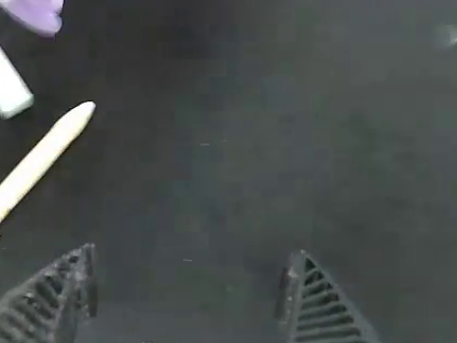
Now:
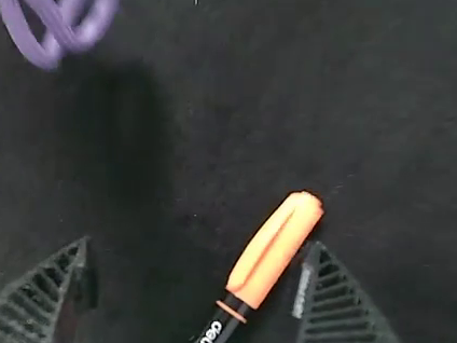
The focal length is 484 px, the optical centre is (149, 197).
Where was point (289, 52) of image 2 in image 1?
out of view
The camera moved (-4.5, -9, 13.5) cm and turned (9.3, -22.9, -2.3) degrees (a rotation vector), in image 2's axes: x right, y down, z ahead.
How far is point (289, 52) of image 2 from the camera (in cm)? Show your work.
In image 1: out of view, so can't triangulate
Depth ≈ 18.6 cm
